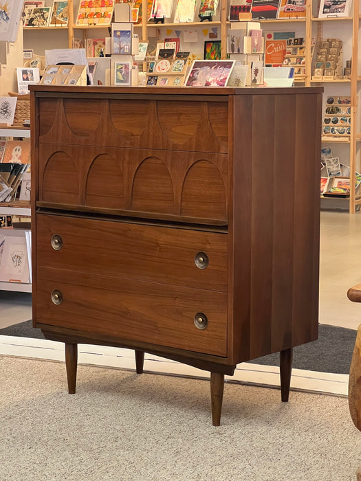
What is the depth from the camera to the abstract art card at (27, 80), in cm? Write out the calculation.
Opposite edges: (27, 67), (27, 94)
True size parallel to the image plane ≈ 15.9 cm
Apparent size = 94 − 67 = 27 px
Focal length ≈ 830 px
Depth = focal length × true size ÷ apparent size = 830 × 15.9 ÷ 27 = 488.8 cm
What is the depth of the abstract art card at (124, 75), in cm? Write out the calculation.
Opposite edges: (122, 61), (122, 86)
True size parallel to the image plane ≈ 14.9 cm
Apparent size = 86 − 61 = 25 px
Depth = focal length × true size ÷ apparent size = 830 × 14.9 ÷ 25 = 494.7 cm
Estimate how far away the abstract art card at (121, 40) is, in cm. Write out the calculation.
Opposite edges: (121, 30), (121, 54)
True size parallel to the image plane ≈ 15.1 cm
Apparent size = 54 − 30 = 24 px
Depth = focal length × true size ÷ apparent size = 830 × 15.1 ÷ 24 = 522.2 cm
